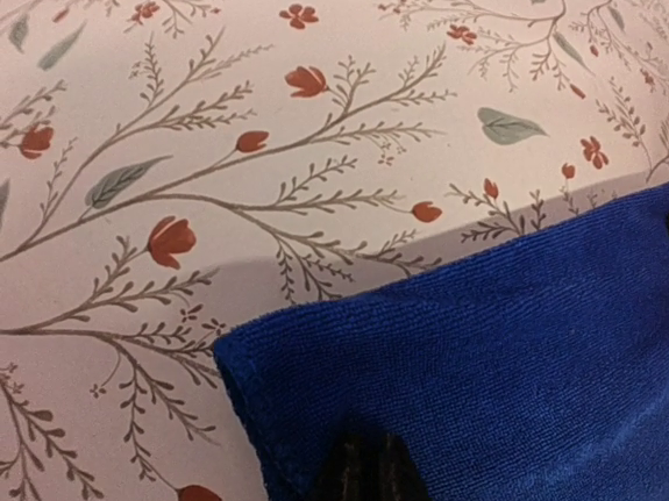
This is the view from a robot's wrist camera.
The axial distance from the jaws to the blue towel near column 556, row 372 is 20 mm.
I need to move sideways to line up with the floral table cover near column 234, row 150, and the move is 44 mm left.
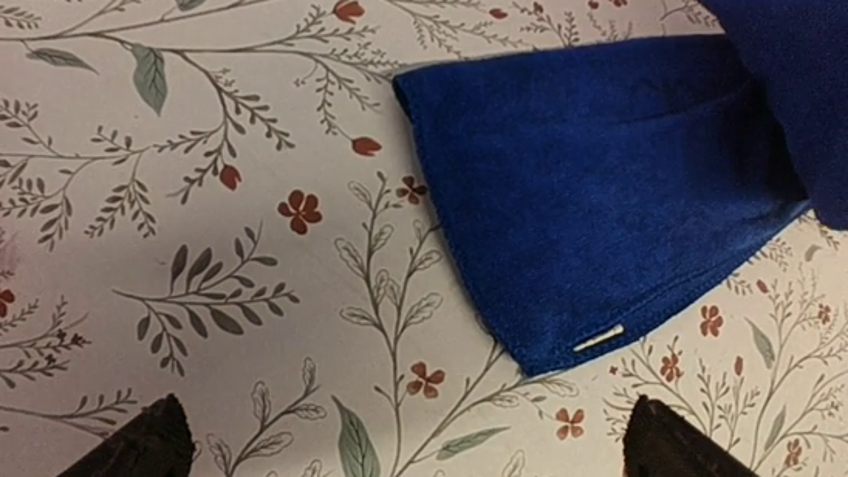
The axial distance from the jaws to the long royal-blue cloth towel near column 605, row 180 is 144 mm.
I need to move sideways to line up with the long royal-blue cloth towel, and the move is 90 mm right.
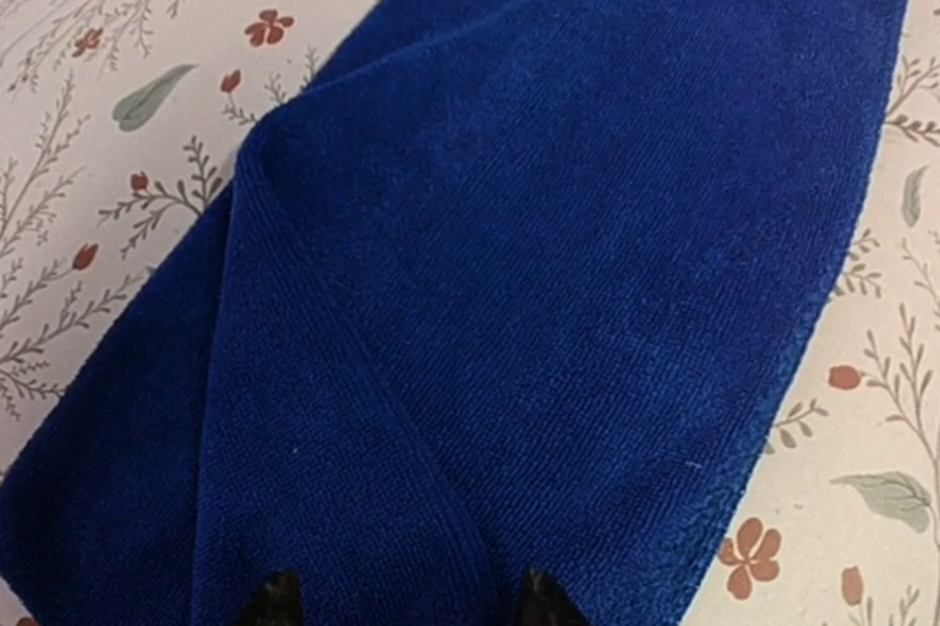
The axial distance from the jaws to the long royal-blue cloth towel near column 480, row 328 is 46 mm.
I need to move sideways to line up with the long royal-blue cloth towel, and the move is 15 mm right.
